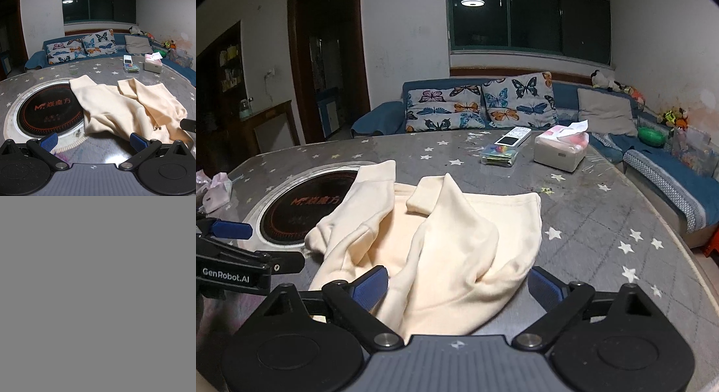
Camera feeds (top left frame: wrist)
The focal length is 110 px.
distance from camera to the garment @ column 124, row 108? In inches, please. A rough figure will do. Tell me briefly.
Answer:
The distance from the camera to the garment @ column 124, row 108 is 9 in.
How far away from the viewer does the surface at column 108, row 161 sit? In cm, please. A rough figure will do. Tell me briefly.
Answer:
The surface at column 108, row 161 appears at a camera distance of 17 cm.
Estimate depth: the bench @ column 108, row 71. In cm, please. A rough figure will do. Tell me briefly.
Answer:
The distance between the lens and the bench @ column 108, row 71 is 46 cm.
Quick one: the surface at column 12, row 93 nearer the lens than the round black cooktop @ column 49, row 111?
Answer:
no
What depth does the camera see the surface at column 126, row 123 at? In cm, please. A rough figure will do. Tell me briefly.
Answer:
In this image, the depth of the surface at column 126, row 123 is roughly 19 cm.
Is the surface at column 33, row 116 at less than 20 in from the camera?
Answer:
yes
